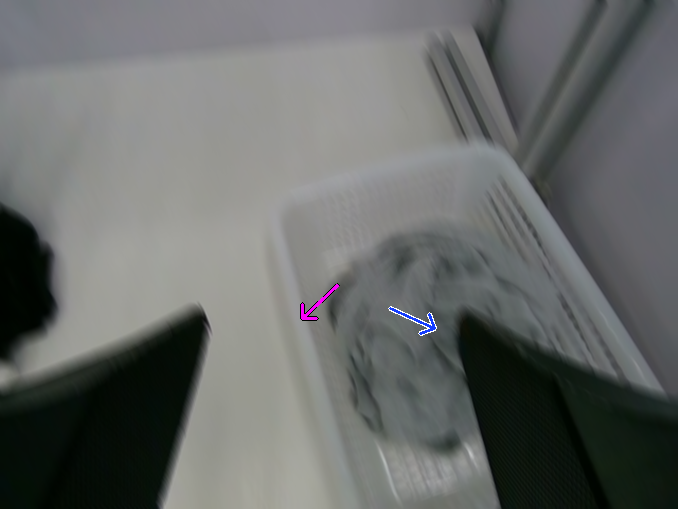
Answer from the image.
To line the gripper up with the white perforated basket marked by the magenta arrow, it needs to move 1.1 inches to the left.
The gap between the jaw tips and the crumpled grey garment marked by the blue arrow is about 8.5 inches.
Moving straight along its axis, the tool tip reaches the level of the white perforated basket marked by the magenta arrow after 4.5 inches.
